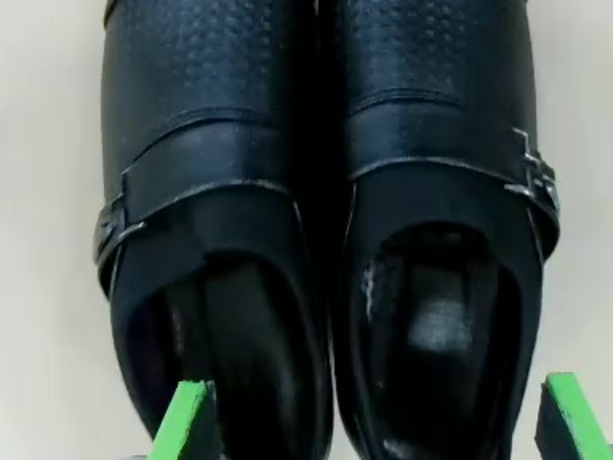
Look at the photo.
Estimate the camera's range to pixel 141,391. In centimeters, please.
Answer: 18.3 cm
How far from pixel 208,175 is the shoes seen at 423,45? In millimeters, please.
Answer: 77 mm
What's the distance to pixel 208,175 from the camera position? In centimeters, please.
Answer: 16.3 cm
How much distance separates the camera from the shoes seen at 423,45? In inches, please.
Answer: 6.8 in
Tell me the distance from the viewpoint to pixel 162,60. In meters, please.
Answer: 0.182 m
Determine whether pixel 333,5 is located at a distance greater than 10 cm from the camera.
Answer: Yes
